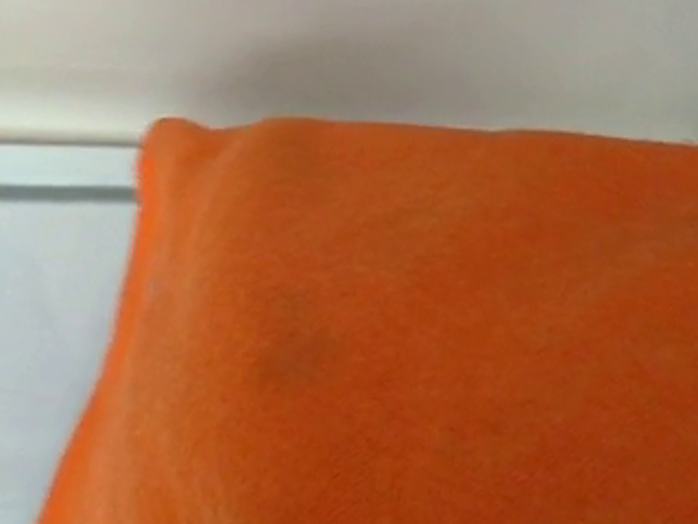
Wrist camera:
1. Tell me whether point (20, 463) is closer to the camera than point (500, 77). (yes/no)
yes
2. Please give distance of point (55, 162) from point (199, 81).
7.6 cm
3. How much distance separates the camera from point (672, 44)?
37.2 cm
